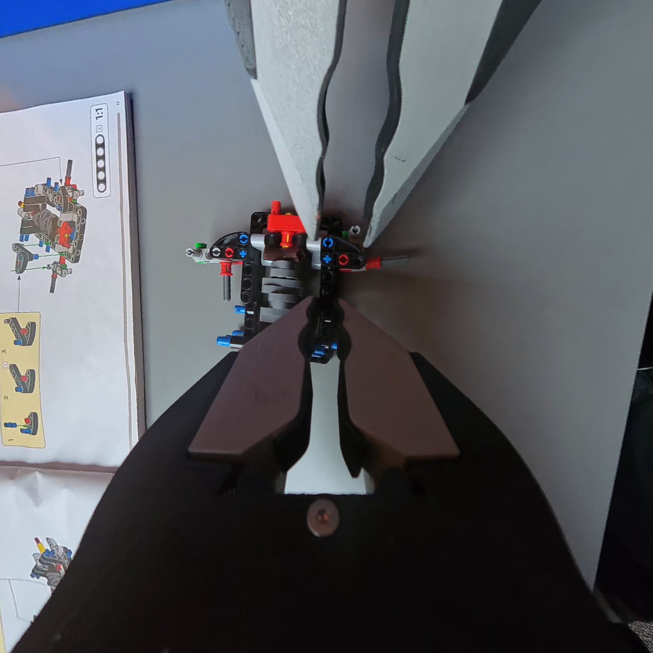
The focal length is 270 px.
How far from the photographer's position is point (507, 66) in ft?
0.50

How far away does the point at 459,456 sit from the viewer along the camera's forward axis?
0.06m

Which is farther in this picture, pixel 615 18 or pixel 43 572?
pixel 43 572

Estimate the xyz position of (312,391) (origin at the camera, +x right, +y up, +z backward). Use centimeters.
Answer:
(-0.9, -4.1, -17.4)

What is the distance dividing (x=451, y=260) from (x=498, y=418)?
9.5cm

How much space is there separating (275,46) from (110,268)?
0.18 m

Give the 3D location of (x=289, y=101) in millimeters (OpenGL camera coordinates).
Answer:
(-12, 74, -90)

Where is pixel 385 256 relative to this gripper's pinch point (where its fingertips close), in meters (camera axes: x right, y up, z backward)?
(0.036, 0.027, -0.012)

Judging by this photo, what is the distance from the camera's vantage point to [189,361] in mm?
188

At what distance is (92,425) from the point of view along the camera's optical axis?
19.6cm

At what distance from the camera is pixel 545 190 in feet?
0.49

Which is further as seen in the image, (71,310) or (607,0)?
(71,310)

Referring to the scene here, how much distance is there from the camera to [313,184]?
10.9 centimetres

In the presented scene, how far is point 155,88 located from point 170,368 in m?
0.19

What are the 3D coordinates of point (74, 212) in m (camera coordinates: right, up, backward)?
(-0.179, 0.081, -0.194)

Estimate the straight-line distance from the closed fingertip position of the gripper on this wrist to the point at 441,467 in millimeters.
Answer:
105

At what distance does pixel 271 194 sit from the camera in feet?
0.58

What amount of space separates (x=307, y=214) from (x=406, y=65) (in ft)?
0.19

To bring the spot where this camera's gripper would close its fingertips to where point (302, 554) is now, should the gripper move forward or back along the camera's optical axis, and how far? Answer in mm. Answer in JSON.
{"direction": "back", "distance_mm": 107}

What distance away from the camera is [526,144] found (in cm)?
15.2

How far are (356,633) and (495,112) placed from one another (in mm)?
219

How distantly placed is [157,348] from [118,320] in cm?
3.2

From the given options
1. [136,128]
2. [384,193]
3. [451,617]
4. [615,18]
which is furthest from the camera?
[136,128]

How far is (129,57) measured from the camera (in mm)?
189

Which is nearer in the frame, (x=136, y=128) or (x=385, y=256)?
(x=385, y=256)

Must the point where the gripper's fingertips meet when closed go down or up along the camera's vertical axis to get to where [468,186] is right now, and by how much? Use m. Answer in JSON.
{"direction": "up", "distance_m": 0.065}

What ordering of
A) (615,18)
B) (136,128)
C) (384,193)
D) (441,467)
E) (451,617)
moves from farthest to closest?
1. (136,128)
2. (615,18)
3. (384,193)
4. (441,467)
5. (451,617)
